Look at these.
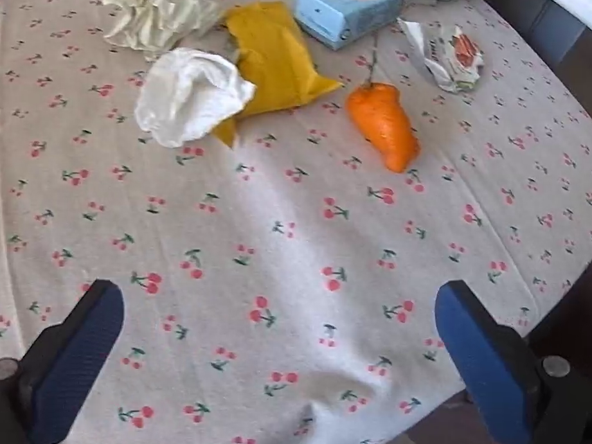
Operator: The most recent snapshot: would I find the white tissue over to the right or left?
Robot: left
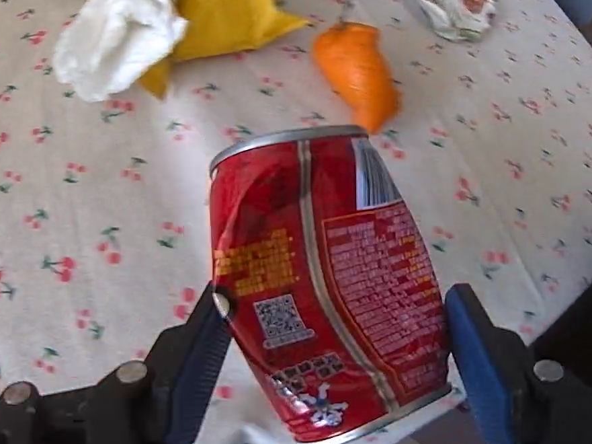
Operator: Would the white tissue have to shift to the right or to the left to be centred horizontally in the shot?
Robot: right
